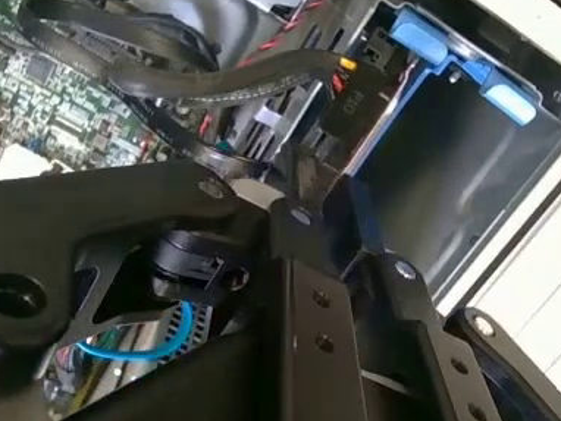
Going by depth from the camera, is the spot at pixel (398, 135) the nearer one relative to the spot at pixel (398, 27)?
no

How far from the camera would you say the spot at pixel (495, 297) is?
375mm

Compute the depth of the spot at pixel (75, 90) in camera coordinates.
306mm

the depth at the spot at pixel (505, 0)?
146mm

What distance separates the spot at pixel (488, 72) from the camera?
172mm

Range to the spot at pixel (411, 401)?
92mm

